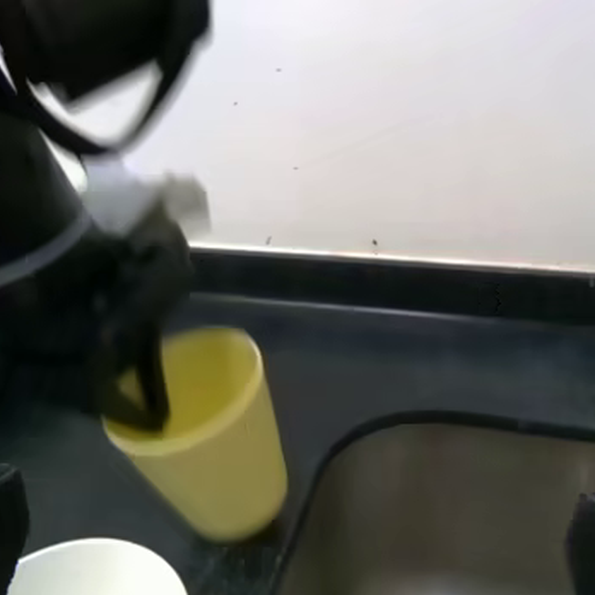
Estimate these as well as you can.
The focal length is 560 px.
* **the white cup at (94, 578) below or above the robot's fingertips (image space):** below
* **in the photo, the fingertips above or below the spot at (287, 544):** above
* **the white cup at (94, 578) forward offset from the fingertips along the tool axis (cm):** 6.6
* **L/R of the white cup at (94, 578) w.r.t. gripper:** left
